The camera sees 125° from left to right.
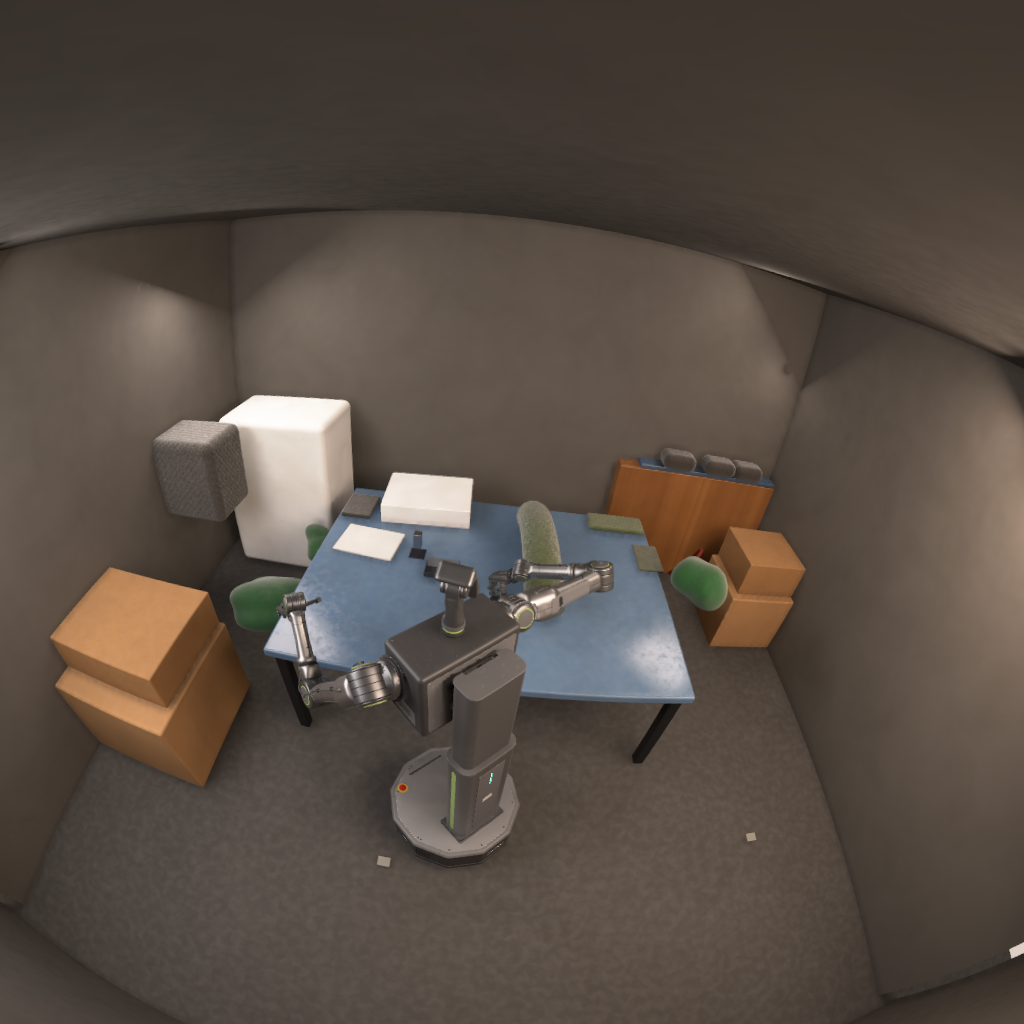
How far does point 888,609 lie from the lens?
1969mm

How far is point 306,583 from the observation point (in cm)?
228.1

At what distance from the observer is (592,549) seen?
2.85 meters

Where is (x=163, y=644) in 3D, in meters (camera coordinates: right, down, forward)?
(-1.588, 0.604, 1.674)

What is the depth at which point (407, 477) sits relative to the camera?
3073mm

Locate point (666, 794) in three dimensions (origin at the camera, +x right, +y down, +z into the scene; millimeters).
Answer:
(846, 1548, 2160)

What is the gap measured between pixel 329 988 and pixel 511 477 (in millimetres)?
3409

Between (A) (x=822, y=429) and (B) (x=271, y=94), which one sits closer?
(B) (x=271, y=94)

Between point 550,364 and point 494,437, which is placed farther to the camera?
point 494,437

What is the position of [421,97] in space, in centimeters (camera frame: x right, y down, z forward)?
(-11.4, -52.3, 42.3)

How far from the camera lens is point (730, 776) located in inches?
88.54

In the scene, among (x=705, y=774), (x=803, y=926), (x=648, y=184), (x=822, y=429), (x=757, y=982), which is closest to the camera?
(x=648, y=184)

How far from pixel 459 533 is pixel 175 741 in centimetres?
197.9

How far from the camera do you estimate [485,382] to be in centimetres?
317.9

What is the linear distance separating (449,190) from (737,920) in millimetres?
3453

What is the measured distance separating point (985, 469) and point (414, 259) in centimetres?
344.8

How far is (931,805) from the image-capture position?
1.27 metres

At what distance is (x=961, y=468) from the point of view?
1.53m

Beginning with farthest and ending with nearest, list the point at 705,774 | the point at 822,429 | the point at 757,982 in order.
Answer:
the point at 822,429 > the point at 705,774 > the point at 757,982

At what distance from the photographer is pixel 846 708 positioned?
213.5 centimetres

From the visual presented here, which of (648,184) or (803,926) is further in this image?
(803,926)

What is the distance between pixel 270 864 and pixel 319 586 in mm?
1462

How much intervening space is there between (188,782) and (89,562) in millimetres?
1293
